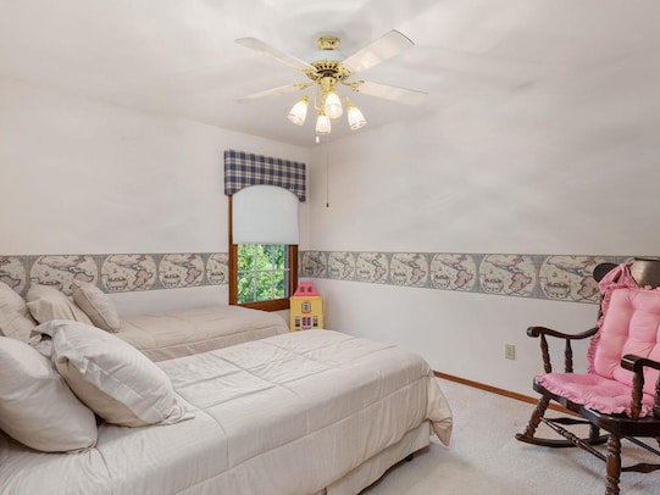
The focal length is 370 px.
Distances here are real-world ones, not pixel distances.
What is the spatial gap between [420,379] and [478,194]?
1.84m

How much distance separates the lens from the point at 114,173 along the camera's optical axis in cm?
328

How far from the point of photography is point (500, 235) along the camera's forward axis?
3.11 metres

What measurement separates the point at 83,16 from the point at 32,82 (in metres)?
1.23

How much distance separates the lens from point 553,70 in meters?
2.65

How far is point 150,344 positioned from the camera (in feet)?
8.45

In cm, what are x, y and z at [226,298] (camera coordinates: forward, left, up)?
(403, 113, -55)

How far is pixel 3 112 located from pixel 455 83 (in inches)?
135

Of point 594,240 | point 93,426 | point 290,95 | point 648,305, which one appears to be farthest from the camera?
point 290,95

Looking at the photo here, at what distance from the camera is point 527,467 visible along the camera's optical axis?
207cm

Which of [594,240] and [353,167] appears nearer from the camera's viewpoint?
[594,240]

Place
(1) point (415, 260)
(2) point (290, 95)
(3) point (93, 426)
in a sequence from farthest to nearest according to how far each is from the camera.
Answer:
(1) point (415, 260) > (2) point (290, 95) > (3) point (93, 426)

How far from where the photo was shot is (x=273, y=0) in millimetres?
1887

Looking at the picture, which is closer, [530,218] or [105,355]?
[105,355]

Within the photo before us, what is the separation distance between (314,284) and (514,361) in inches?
96.2

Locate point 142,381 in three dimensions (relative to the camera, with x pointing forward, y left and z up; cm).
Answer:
(132, 67, -48)

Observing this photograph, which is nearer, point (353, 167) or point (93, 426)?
point (93, 426)

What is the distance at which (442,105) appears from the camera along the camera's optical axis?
3.35 meters

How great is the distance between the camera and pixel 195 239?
3.81m

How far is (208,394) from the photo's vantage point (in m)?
1.60

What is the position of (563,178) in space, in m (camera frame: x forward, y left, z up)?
(2.77, -1.75, 0.52)

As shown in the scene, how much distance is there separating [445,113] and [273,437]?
10.2ft

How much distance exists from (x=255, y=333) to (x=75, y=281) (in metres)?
1.49
